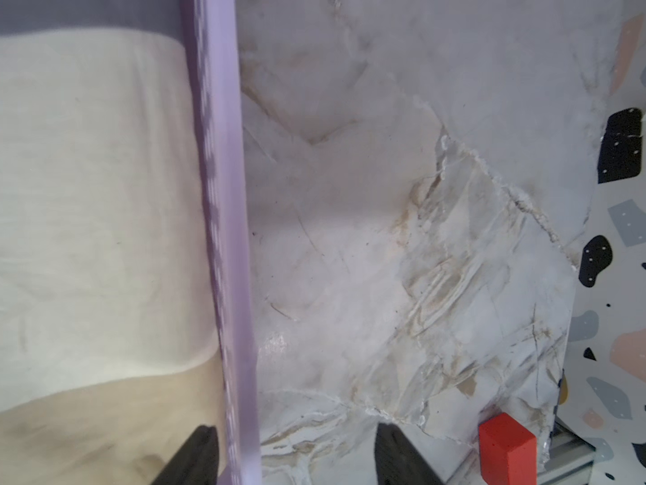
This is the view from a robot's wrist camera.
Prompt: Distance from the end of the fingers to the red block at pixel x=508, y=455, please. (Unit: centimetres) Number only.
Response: 23

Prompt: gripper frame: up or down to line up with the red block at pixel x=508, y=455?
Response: down

